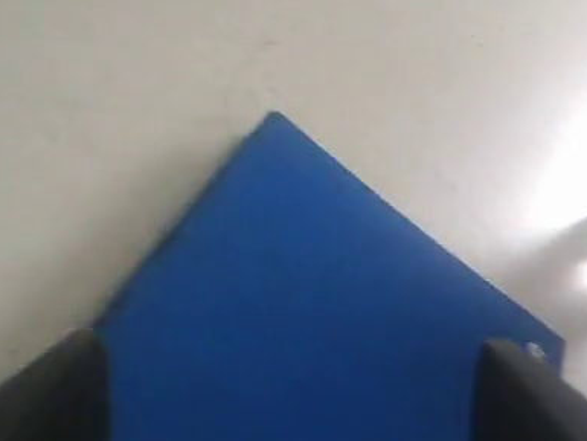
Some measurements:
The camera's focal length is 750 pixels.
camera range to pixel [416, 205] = 13.1 in.
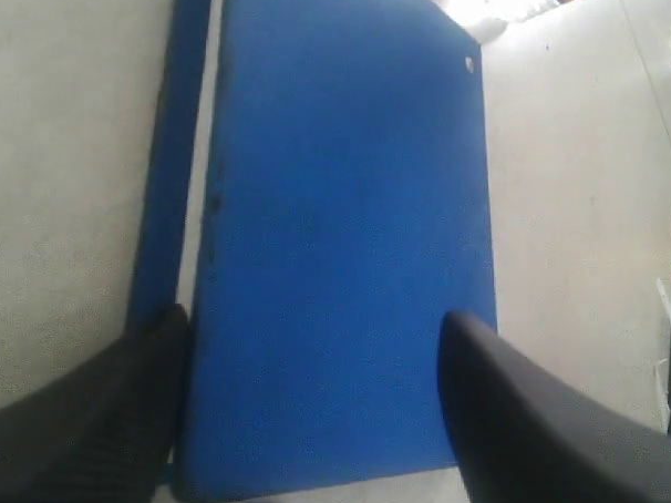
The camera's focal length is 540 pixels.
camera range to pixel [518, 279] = 12.2 in.
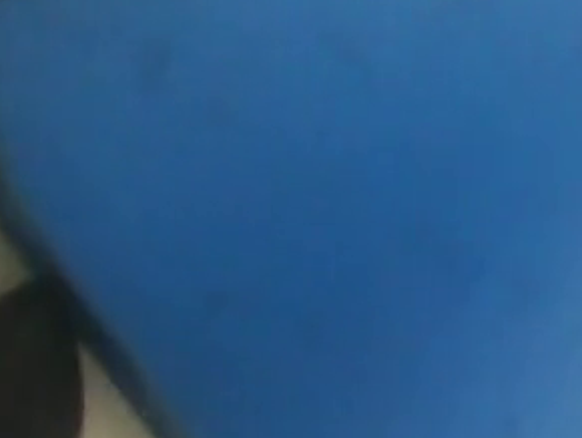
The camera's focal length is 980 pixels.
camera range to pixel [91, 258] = 4.1 in.
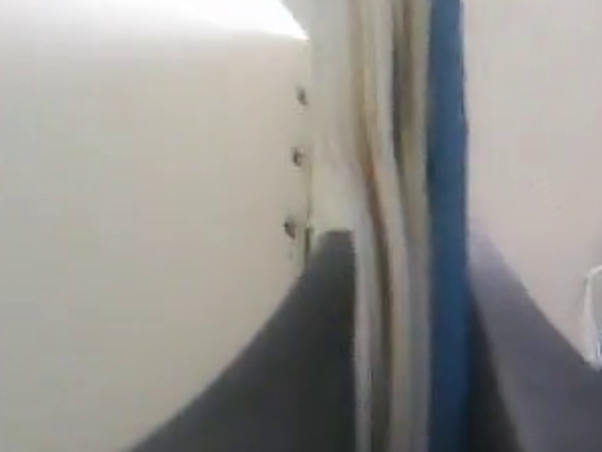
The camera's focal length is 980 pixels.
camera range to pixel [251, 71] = 10.7 in.
